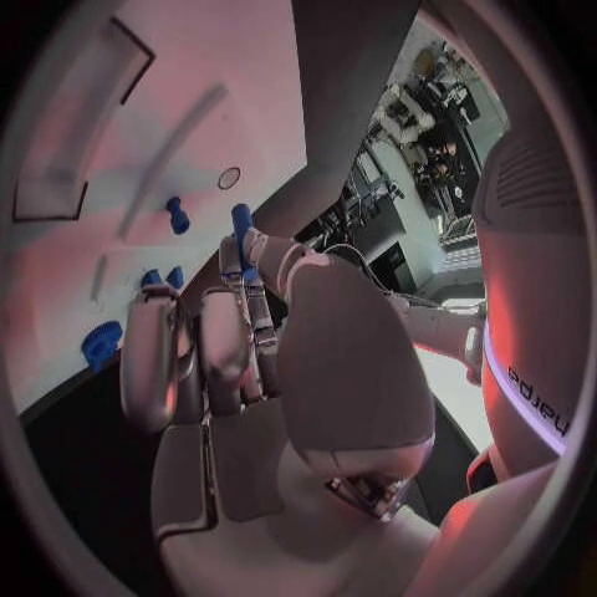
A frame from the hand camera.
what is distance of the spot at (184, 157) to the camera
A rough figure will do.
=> 8 centimeters, roughly.
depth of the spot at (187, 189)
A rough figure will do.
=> It's about 10 centimeters away.
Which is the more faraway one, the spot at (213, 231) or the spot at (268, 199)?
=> I'd go with the spot at (268, 199).
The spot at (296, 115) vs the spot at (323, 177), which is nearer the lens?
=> The spot at (296, 115), by the look of it.
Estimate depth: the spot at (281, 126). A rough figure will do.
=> 12 centimeters.
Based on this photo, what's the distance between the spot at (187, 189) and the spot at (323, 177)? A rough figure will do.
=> 28 centimeters
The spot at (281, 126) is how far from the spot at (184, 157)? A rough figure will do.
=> The distance is about 9 centimeters.
